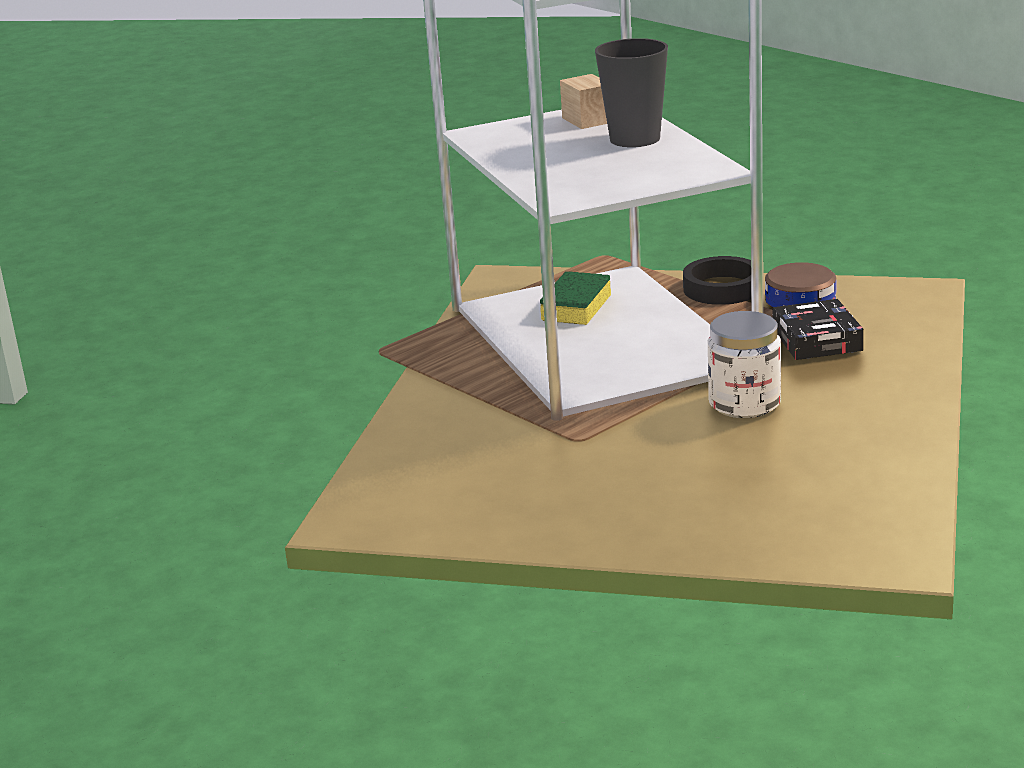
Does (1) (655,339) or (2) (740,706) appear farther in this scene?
(2) (740,706)

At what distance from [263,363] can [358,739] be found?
4.729 ft

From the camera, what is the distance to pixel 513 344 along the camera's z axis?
201.2cm

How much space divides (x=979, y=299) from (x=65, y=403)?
6.866 ft

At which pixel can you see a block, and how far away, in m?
[582,101], 1.991 m

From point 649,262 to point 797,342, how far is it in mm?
2399

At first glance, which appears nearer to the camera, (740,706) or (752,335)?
(752,335)

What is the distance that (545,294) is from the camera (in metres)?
1.78

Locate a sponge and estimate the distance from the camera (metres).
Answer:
(579, 296), 2.054 metres

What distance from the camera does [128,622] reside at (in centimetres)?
301.3

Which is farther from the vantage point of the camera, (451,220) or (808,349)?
(451,220)

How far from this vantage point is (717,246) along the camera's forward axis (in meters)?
4.38

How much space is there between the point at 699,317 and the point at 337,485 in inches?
20.61

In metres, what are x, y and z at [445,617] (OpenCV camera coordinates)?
(-0.114, 0.401, 2.956)

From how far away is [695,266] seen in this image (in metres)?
2.15

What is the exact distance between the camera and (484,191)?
4.87 metres

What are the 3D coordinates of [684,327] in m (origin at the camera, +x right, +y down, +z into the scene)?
(0.203, -0.066, 2.020)

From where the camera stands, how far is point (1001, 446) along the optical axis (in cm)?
335.1

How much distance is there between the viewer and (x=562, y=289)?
2.08 meters
